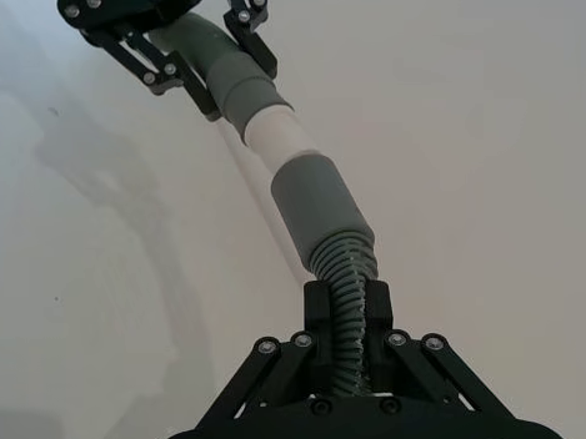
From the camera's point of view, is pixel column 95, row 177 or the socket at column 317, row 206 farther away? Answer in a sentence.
Seen from the camera, of the socket at column 317, row 206 and pixel column 95, row 177 the further one is pixel column 95, row 177.
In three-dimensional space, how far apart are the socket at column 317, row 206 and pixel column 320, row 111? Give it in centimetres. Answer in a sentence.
The distance of the socket at column 317, row 206 from pixel column 320, row 111 is about 31.3 centimetres.
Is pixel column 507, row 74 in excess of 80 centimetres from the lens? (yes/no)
No.
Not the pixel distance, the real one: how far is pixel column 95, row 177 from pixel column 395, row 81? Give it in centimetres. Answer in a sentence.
Measured in 3D, the distance from pixel column 95, row 177 to pixel column 395, row 81 is 29.3 centimetres.
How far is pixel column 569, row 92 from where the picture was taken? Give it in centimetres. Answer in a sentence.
Pixel column 569, row 92 has a depth from the camera of 47.3 centimetres.
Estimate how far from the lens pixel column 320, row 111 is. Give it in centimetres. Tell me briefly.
Pixel column 320, row 111 is at a depth of 47.6 centimetres.
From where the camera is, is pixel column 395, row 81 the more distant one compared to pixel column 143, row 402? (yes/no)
Yes.
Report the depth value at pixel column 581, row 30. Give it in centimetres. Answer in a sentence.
Judging by eye, pixel column 581, row 30 is 50.7 centimetres from the camera.
